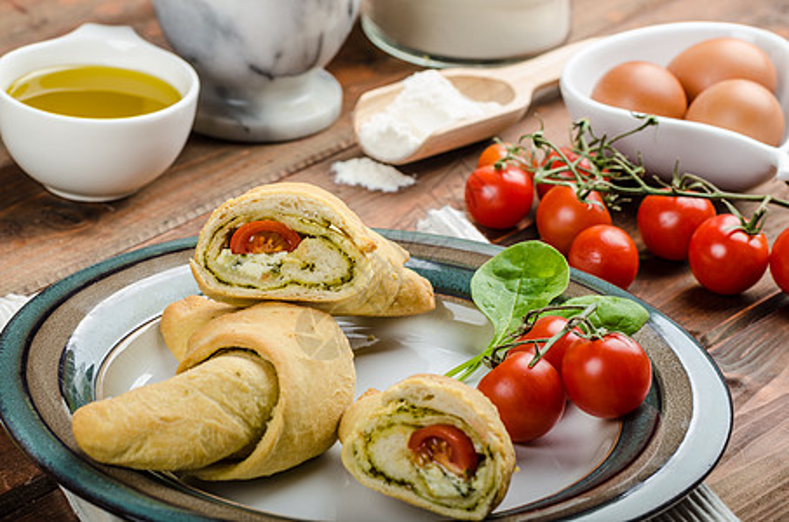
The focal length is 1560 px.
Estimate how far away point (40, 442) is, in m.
0.50
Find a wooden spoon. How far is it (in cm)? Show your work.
Position in the image: (476, 89)
Endpoints: (357, 136), (594, 39)
Size in pixels = sqrt((594 - 357)^2 + (136 - 39)^2) = 256 px
True size ≈ 13.2 cm
Depth = focal length * true size / size in pixels = 1560 * 13.2 / 256 = 80.4 cm
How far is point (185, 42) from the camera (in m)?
0.75
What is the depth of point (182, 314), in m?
0.57
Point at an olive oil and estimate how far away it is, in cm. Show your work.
Position in the image: (94, 91)
Endpoints: (9, 87), (180, 96)
Size in pixels = sqrt((180 - 9)^2 + (96 - 87)^2) = 171 px
True size ≈ 7.8 cm
Depth = focal length * true size / size in pixels = 1560 * 7.8 / 171 = 71.2 cm
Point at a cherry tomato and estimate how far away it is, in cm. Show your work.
Position in the image: (606, 374)
Endpoints: (561, 371), (650, 378)
Size in pixels = sqrt((650 - 561)^2 + (378 - 371)^2) = 89 px
True size ≈ 3.1 cm
Depth = focal length * true size / size in pixels = 1560 * 3.1 / 89 = 54.3 cm
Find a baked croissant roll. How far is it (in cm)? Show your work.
Position in the image: (232, 401)
Endpoints: (86, 453), (350, 355)
Size in pixels = sqrt((350 - 86)^2 + (453 - 355)^2) = 282 px
True size ≈ 9.4 cm
Depth = focal length * true size / size in pixels = 1560 * 9.4 / 282 = 52.0 cm
